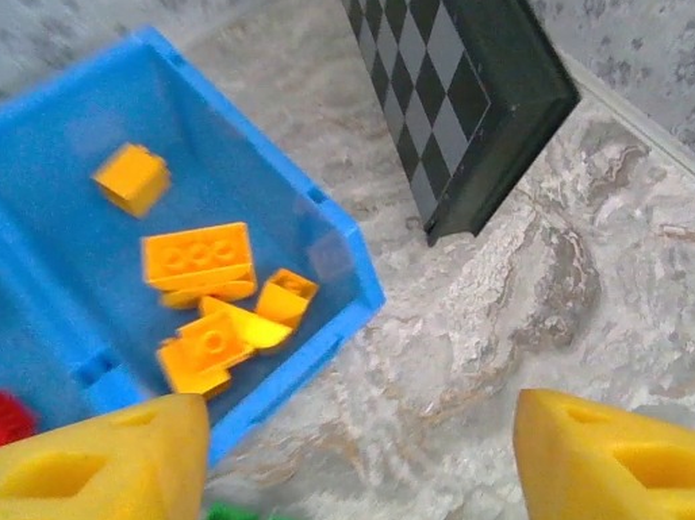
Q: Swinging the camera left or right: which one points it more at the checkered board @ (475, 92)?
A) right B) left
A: A)
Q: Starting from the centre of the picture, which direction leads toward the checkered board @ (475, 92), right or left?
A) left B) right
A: B)
